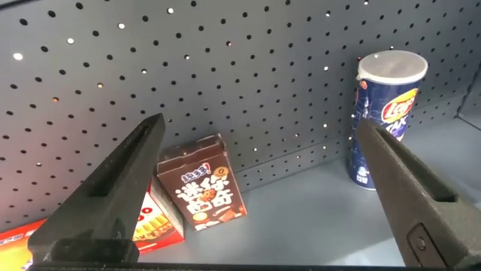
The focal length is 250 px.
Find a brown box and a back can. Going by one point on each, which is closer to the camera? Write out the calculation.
Brown box: pixel (201, 190), depth: about 34.8 cm
Back can: pixel (385, 113), depth: about 29.9 cm
Depths: 29.9 < 34.8
Closer to the camera: back can
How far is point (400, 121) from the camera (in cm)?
31.5
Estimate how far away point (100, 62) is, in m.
0.258
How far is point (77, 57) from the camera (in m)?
0.249
